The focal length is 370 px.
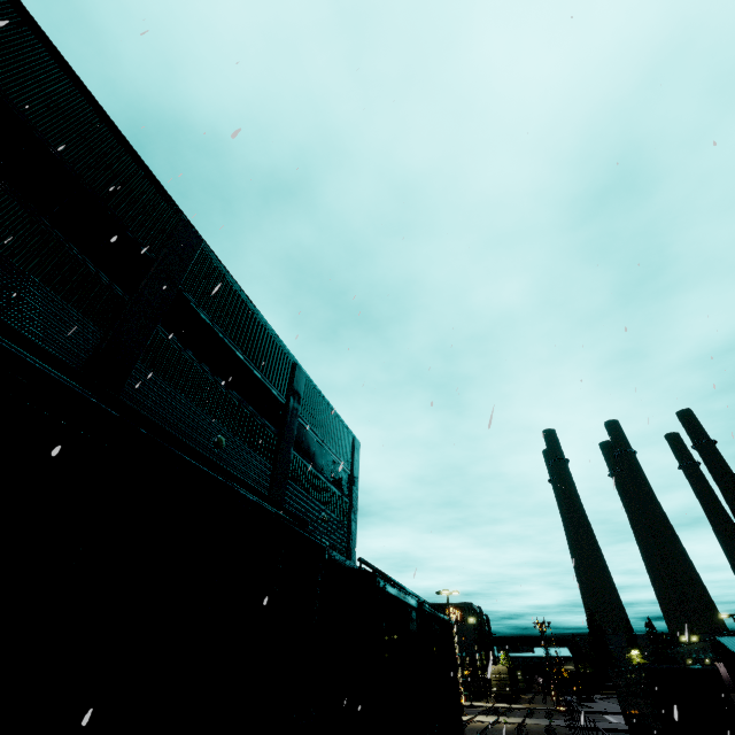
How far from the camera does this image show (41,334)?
7.82 m

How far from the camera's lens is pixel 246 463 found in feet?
43.9

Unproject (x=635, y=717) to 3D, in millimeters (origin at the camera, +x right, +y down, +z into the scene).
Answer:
(14662, 19120, 20094)

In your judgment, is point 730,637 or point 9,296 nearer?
point 9,296

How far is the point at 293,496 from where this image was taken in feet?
52.3

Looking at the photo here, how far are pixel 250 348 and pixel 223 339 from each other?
5.43 ft

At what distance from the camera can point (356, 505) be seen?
72.1ft

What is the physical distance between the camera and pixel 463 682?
57406 mm

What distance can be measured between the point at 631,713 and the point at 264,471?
85.5 ft

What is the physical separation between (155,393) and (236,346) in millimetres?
4331

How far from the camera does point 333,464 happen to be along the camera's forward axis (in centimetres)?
2088

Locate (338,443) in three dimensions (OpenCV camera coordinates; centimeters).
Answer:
(-174, 453, 2178)

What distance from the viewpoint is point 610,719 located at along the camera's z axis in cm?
3862

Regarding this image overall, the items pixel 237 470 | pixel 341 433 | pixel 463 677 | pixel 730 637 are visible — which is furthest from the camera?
pixel 463 677

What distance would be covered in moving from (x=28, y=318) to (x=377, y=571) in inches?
406

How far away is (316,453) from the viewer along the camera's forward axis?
19125mm

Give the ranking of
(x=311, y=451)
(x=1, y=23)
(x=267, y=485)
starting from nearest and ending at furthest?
(x=1, y=23), (x=267, y=485), (x=311, y=451)

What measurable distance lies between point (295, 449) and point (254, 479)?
11.3ft

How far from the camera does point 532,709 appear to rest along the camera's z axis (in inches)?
1801

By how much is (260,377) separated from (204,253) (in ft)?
17.0

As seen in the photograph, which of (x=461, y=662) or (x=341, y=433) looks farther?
(x=461, y=662)

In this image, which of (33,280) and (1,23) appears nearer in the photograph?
(1,23)

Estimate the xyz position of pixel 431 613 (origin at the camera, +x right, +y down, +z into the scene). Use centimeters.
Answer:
(225, 868, 1295)
